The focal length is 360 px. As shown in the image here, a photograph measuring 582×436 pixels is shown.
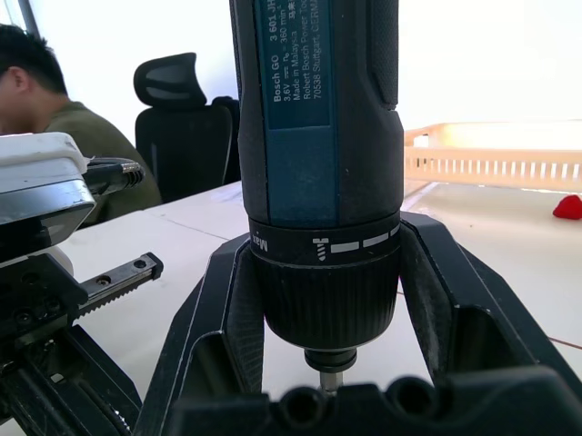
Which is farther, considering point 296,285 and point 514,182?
point 514,182

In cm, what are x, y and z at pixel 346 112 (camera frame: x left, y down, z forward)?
(-1.0, -1.9, 6.6)

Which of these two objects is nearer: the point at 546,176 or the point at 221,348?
the point at 221,348

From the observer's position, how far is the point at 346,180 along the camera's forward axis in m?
0.069

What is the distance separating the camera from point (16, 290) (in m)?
0.105

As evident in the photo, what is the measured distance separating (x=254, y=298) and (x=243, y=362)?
0.017 meters

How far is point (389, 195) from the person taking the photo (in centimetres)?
7.4

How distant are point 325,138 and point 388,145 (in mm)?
14

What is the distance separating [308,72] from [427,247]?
1.63 inches

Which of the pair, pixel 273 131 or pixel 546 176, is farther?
pixel 546 176

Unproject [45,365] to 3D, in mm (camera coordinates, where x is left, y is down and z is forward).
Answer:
(73, 45, 104)

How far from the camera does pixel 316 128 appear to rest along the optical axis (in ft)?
0.223

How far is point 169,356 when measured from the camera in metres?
0.060

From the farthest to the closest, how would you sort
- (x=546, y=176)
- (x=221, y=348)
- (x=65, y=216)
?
(x=546, y=176) → (x=65, y=216) → (x=221, y=348)

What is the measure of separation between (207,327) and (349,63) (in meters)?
0.054

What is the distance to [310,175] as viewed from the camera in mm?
70

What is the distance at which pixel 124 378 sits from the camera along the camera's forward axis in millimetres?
111

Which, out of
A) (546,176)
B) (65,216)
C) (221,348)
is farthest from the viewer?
(546,176)

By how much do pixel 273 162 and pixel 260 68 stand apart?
18 mm

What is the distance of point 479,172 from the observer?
0.426 metres

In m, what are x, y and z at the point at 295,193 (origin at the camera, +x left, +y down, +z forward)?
(-0.001, -0.004, 0.072)

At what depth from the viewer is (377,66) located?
67mm

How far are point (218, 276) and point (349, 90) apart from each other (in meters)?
0.046
